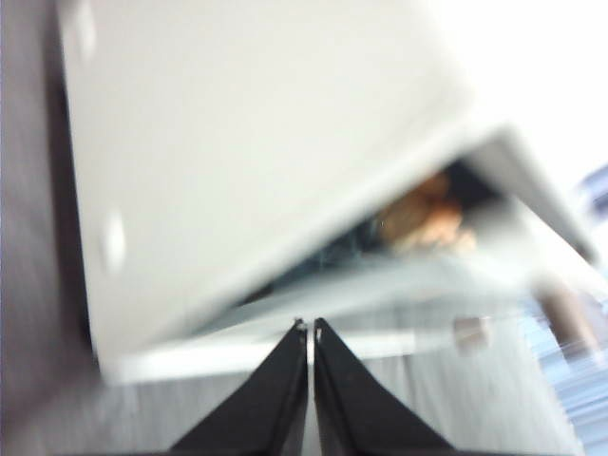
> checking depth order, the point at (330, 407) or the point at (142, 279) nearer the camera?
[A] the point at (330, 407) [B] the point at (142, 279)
A
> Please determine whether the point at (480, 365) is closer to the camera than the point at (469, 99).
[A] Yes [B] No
B
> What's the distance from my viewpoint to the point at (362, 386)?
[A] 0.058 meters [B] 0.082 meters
B
